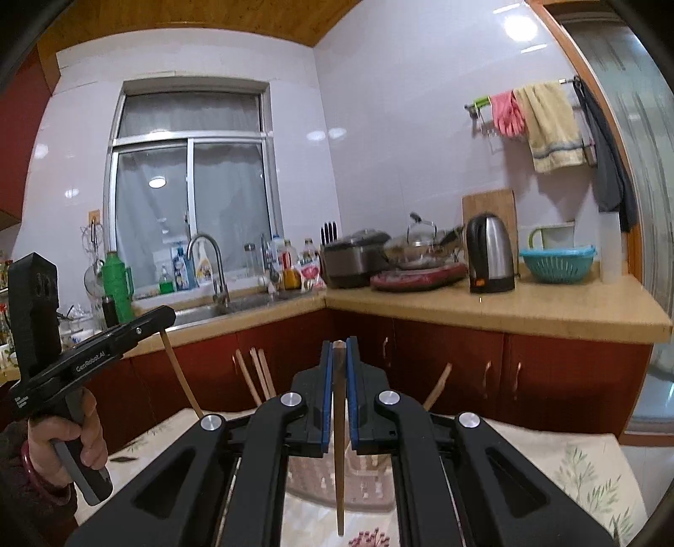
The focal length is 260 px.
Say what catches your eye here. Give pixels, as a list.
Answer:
- floral cloth [590,467]
- darker wooden chopstick [339,459]

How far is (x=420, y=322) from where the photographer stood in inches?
26.40

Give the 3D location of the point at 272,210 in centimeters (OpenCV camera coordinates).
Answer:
(-43.6, -48.3, 160.7)

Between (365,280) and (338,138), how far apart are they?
1.156 m

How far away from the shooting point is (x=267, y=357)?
35.25 inches

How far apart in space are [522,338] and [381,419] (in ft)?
1.754

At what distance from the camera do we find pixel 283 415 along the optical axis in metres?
0.068

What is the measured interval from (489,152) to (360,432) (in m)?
1.187

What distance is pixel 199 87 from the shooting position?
1215 millimetres

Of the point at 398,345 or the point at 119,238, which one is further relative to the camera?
the point at 119,238

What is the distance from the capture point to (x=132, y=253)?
1.167 metres

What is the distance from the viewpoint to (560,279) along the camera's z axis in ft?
1.865

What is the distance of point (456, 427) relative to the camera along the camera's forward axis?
0.192 ft

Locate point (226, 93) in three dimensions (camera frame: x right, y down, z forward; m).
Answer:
(-0.850, -1.437, 1.410)

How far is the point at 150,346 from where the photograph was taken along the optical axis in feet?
2.094

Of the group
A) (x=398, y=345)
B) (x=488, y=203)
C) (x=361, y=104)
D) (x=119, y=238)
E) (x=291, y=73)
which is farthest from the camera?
(x=291, y=73)

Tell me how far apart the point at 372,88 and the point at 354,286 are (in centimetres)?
125.5

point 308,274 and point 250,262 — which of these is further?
point 250,262
